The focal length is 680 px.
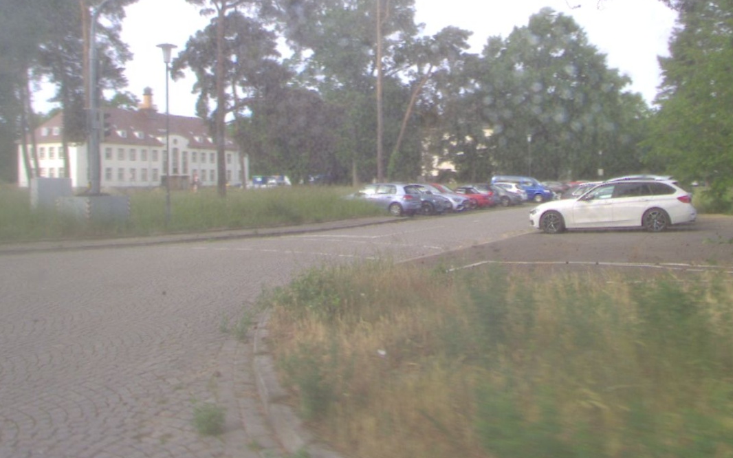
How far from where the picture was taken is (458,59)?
7809 cm

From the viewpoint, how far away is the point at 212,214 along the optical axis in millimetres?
21587

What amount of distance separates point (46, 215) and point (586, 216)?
49.0 ft

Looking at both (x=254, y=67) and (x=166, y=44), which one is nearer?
(x=166, y=44)

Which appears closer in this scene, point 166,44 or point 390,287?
point 390,287

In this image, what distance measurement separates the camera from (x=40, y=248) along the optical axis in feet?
54.0

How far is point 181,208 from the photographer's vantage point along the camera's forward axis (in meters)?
22.5

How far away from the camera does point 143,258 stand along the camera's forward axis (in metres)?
13.8

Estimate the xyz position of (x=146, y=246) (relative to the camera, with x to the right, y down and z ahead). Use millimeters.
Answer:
(-5370, 396, 16588)

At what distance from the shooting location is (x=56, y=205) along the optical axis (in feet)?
60.5

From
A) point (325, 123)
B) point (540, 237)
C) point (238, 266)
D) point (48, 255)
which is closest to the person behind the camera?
point (238, 266)

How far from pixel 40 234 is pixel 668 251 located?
15204 millimetres

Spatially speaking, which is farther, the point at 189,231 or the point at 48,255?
the point at 189,231

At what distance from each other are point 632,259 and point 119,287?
8706 millimetres

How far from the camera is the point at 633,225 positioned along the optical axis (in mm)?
18646

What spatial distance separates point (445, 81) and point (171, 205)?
60.9 m

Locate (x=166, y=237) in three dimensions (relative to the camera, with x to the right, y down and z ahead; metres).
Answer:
(-5.44, 0.21, 18.42)

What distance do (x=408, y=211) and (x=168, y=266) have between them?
1917 cm

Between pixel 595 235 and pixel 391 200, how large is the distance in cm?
1268

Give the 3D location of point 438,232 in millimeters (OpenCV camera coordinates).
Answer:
(2170, 92, 20481)

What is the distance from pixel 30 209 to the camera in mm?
18506

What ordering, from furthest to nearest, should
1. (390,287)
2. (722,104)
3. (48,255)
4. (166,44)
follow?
(722,104)
(166,44)
(48,255)
(390,287)

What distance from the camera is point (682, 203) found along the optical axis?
1807 centimetres
